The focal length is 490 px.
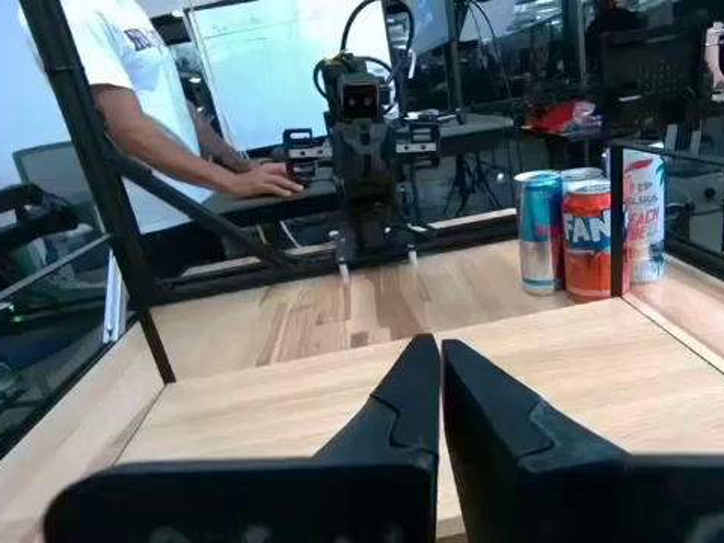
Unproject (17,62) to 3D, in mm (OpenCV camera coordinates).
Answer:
(-2009, -1224, 3022)

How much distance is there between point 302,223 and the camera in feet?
3.88

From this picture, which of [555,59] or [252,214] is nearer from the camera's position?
[252,214]

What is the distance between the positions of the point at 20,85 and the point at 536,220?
349.3 centimetres

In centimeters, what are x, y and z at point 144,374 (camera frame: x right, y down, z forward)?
(-24.4, 11.7, 57.2)

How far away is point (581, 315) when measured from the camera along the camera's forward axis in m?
0.41

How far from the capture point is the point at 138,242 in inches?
30.11

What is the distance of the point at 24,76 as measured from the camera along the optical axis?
305.5 cm

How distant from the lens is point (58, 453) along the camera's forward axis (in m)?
0.46

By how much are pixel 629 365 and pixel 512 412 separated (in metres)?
0.31

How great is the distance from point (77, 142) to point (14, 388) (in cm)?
33.1

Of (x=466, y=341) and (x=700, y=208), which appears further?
(x=700, y=208)

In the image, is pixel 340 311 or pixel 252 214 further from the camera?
pixel 252 214

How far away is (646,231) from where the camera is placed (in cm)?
50.5

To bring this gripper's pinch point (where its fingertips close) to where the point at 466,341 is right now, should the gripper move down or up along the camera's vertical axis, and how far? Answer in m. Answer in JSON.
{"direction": "down", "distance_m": 0.041}

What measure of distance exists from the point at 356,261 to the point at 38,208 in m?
0.59

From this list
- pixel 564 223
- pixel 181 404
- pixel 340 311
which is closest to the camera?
pixel 181 404

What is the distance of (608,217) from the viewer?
1.556 feet

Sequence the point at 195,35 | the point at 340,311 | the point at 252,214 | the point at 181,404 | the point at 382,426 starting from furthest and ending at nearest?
the point at 195,35 > the point at 252,214 > the point at 340,311 > the point at 181,404 > the point at 382,426

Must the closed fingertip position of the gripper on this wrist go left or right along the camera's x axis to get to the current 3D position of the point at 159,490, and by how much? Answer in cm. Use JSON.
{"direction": "left", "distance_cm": 3.4}

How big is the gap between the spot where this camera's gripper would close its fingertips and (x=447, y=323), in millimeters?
440

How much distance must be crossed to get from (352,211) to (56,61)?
1.428ft

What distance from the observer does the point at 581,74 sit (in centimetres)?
288.1

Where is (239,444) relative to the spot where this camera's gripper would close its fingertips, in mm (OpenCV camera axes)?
(-102, 98, 228)

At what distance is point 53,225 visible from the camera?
893mm

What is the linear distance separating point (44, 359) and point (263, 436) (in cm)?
50.3

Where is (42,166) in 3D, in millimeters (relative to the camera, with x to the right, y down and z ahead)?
(-1863, -616, 3016)
